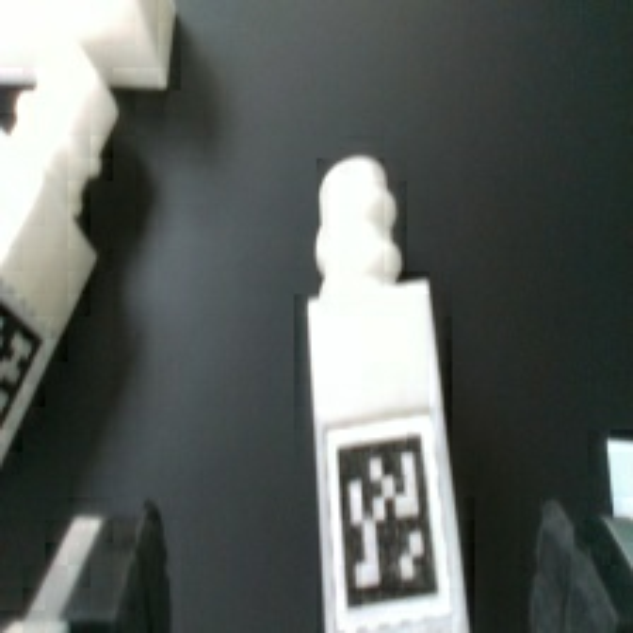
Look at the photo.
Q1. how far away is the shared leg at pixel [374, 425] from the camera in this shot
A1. Close to 0.10 meters.

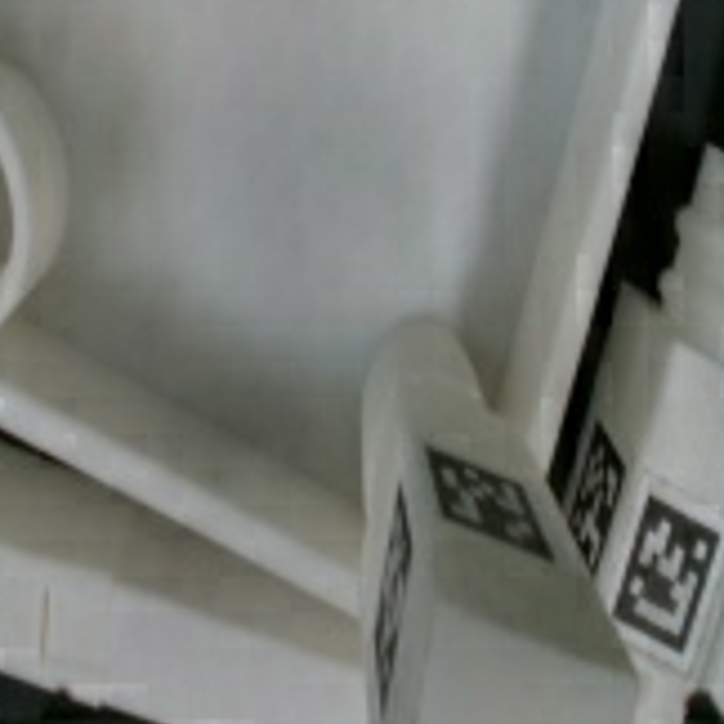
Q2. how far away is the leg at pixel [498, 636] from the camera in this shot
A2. Close to 0.10 meters.

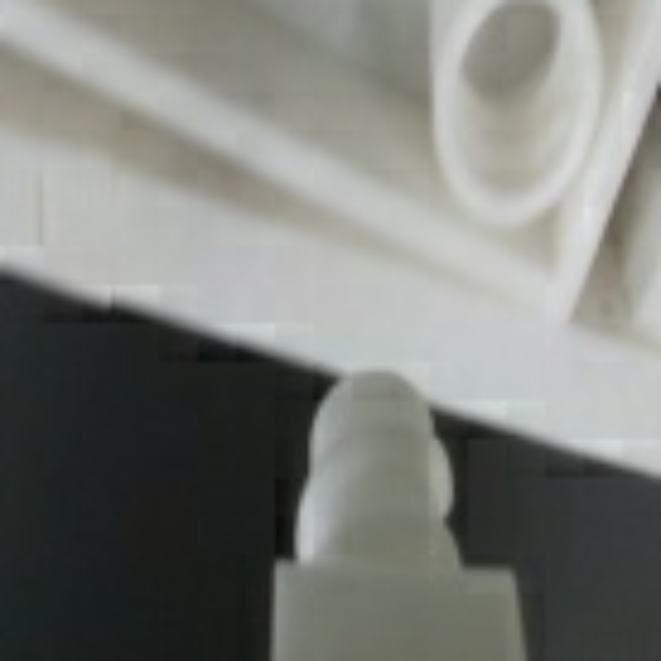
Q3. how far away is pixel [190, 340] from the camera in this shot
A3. Close to 0.22 meters.

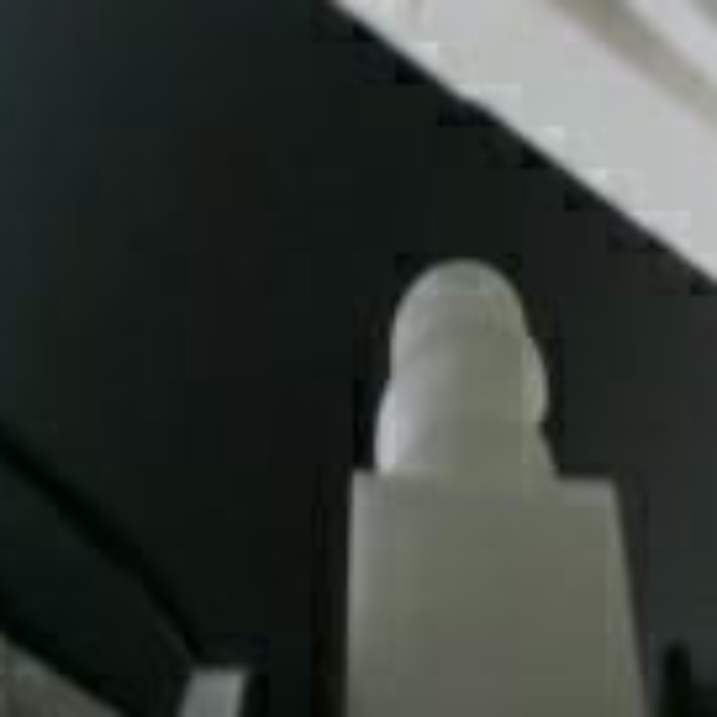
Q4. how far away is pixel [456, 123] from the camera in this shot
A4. Close to 0.22 meters.

